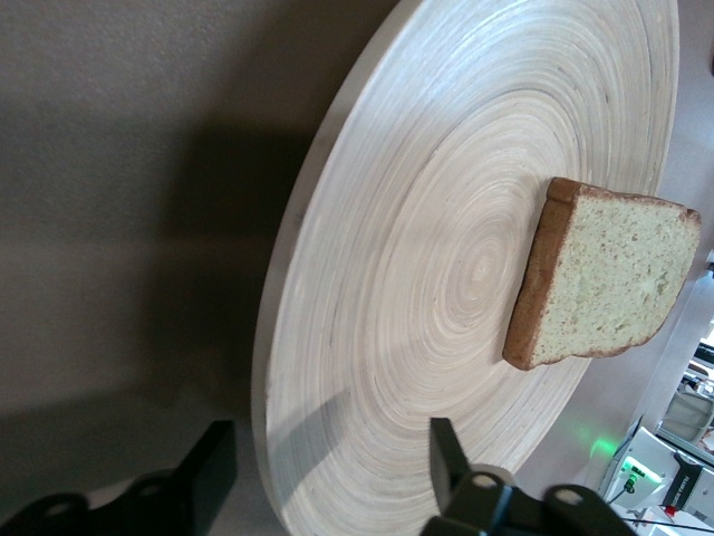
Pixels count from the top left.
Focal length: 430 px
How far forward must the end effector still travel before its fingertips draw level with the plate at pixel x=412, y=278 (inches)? 1.1in along the approach axis.
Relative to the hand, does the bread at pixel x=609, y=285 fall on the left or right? I'd say right.
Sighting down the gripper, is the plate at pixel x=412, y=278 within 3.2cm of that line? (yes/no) no
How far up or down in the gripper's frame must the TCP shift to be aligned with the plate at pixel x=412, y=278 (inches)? The gripper should go 2.3in up.
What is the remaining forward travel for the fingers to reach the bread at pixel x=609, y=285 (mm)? Around 112mm forward.
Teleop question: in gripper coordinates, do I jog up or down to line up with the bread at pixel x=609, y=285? Move up.
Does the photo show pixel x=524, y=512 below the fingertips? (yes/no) Yes.
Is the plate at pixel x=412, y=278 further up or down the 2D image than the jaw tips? In the 2D image, the plate at pixel x=412, y=278 appears further up.
